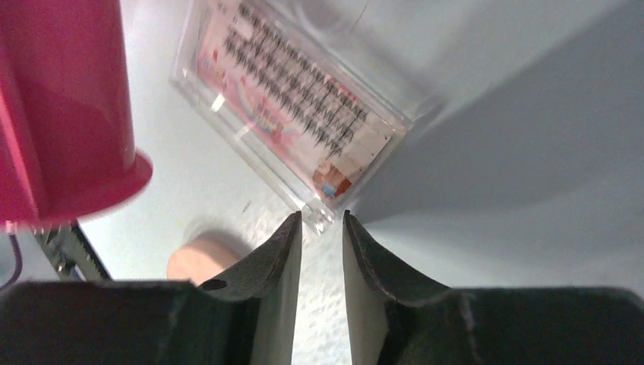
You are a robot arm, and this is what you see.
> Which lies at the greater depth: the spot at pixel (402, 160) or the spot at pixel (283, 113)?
spot at pixel (283, 113)
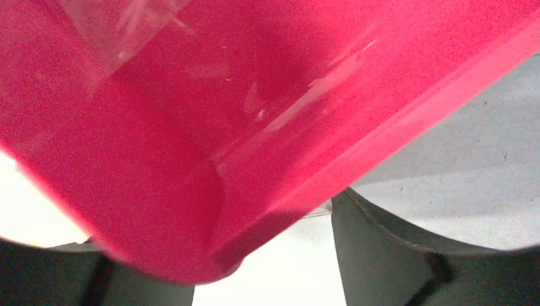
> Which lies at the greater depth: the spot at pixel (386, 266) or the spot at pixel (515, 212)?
spot at pixel (515, 212)
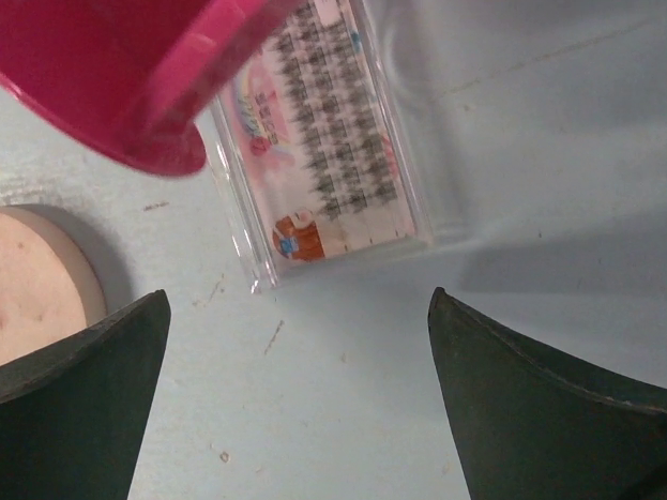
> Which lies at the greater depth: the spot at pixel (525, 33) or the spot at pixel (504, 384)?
spot at pixel (525, 33)
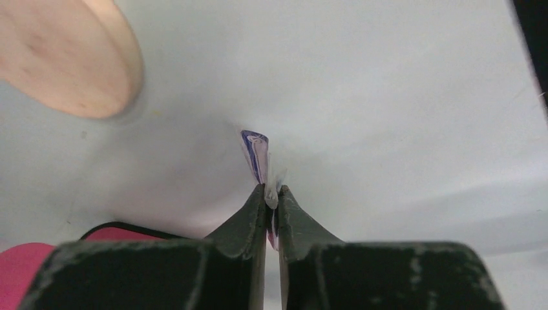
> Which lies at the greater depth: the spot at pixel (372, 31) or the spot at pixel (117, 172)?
spot at pixel (117, 172)
